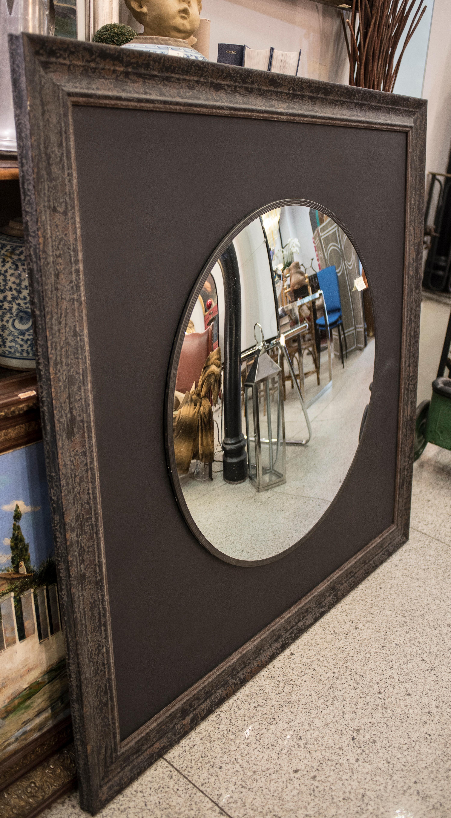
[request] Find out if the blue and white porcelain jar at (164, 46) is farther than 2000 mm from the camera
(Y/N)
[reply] N
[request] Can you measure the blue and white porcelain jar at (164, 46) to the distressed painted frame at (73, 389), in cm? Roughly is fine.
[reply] 69 cm
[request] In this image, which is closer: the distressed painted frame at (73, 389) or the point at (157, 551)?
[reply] the distressed painted frame at (73, 389)
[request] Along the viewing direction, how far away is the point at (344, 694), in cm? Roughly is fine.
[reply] 179 cm
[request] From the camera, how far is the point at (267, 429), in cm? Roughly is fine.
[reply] 170 cm
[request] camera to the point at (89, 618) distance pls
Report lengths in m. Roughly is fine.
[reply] 1.40 m
